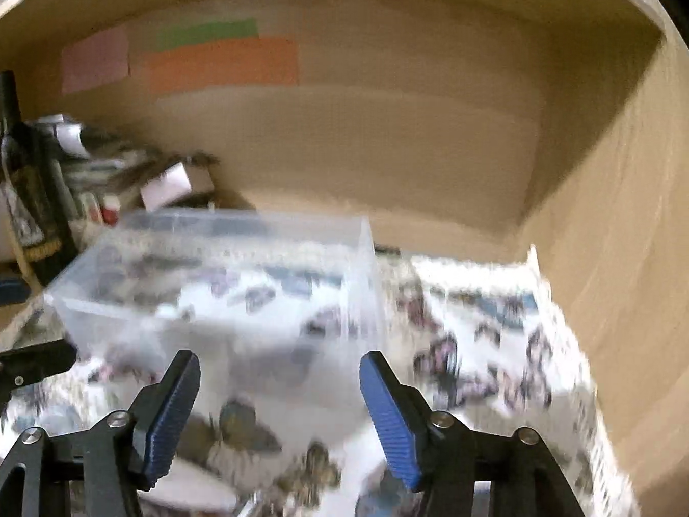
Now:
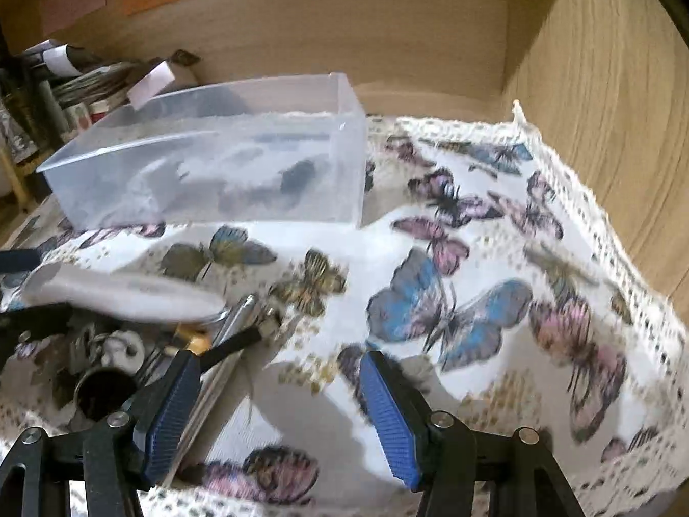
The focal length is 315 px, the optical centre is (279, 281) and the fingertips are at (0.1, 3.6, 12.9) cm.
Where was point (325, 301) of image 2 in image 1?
[321, 494]
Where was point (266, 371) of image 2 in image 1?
out of view
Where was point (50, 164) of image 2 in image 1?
[57, 293]
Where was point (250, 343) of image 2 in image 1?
out of view
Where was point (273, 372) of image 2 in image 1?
out of view
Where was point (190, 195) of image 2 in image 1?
[200, 349]
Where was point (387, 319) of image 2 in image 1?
[371, 511]
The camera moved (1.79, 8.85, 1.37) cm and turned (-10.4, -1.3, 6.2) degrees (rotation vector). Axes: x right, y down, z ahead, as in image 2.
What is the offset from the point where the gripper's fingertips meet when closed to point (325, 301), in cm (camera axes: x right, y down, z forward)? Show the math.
In image 1: (321, 494)
Lens distortion: too large to triangulate
Estimated depth ≈ 16.9 cm
Right of the camera = (x - centre x) × depth / focal length = (325 - 279) × 16.9 / 315 = 2.5 cm
Down from the camera = (y - centre y) × depth / focal length = (301 - 281) × 16.9 / 315 = 1.1 cm
From the fingertips = (right, down, depth) - fingertips = (2.5, 1.1, 16.9) - (0.1, 3.6, 12.9) = (2.4, -2.5, 4.0) cm
Would the fingertips close on that exact spot? no
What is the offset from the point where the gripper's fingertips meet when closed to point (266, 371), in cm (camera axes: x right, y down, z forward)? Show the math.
In image 1: out of view, so can't triangulate
Estimated depth ≈ 14.4 cm
Right of the camera = (x - centre x) × depth / focal length = (266 - 279) × 14.4 / 315 = -0.6 cm
Down from the camera = (y - centre y) × depth / focal length = (371 - 281) × 14.4 / 315 = 4.1 cm
From the fingertips = (right, down, depth) - fingertips = (-0.6, 4.1, 14.4) - (0.1, 3.6, 12.9) = (-0.7, 0.5, 1.5) cm
Would the fingertips close on that exact spot? maybe
